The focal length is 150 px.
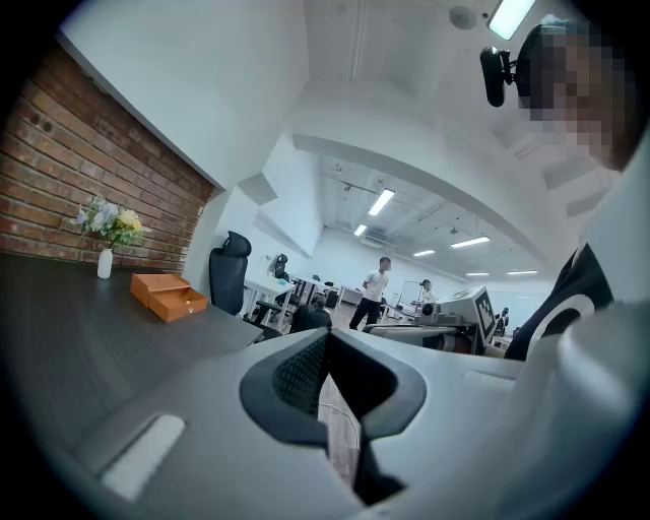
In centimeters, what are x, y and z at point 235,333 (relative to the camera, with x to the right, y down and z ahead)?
(-35.6, 30.0, 51.1)

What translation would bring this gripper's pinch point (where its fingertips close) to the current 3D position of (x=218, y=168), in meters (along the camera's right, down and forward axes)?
(-0.691, -0.620, 0.666)

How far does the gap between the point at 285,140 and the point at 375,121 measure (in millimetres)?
805

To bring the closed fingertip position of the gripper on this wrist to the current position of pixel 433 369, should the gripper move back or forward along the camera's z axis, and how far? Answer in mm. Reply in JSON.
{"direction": "back", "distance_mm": 61}

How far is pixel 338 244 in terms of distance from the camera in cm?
501.2

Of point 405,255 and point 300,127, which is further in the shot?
point 405,255

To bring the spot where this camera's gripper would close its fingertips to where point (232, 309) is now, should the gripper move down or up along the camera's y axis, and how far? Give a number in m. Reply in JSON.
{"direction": "down", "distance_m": 0.339}

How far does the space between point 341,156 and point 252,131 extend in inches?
30.23

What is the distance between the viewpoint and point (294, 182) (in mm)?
1948

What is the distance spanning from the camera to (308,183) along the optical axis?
2.54 m

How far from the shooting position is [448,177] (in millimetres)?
1004

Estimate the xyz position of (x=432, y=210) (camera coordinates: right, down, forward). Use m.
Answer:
(2.282, -1.001, 2.853)

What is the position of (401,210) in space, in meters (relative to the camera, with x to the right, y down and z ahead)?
(1.792, -1.104, 3.354)

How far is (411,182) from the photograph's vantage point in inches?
47.35

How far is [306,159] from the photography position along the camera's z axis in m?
2.06

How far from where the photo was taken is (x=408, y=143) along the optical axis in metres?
1.04

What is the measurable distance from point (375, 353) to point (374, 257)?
5080mm

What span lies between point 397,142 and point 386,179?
167.3cm

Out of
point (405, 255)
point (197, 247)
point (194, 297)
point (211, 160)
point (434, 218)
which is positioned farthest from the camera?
point (405, 255)

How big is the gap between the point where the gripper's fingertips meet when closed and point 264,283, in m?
1.62

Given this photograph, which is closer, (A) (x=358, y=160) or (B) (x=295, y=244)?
(A) (x=358, y=160)

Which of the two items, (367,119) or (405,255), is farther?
(405,255)

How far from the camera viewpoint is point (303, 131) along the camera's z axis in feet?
3.52

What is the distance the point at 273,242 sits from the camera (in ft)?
7.92

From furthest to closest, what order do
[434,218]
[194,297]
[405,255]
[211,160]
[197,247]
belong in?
[405,255] > [434,218] > [197,247] > [211,160] > [194,297]

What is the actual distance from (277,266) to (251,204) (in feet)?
5.07

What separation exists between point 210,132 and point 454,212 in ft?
12.40
